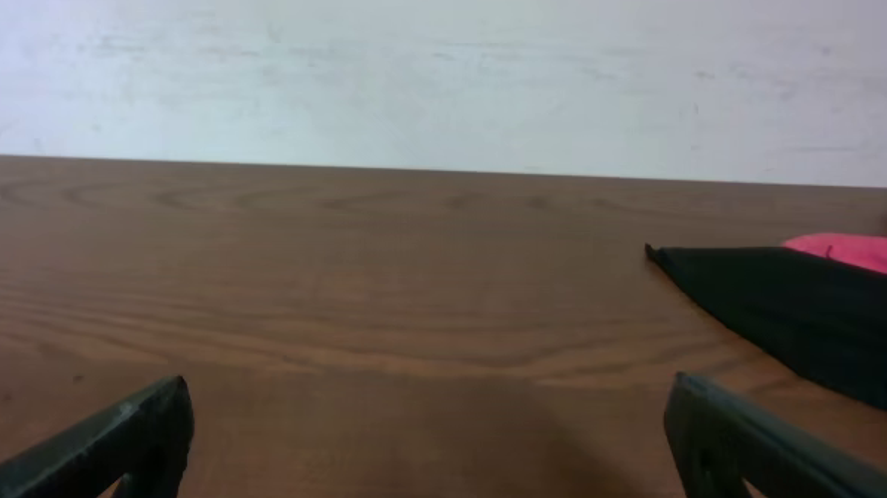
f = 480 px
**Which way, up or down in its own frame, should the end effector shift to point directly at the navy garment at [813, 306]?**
Move down.

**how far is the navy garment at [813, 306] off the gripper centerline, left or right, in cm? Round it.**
Should be 30cm to the right.

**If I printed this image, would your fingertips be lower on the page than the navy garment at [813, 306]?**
Yes.

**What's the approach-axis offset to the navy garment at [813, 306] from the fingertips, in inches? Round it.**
Around 10in forward.

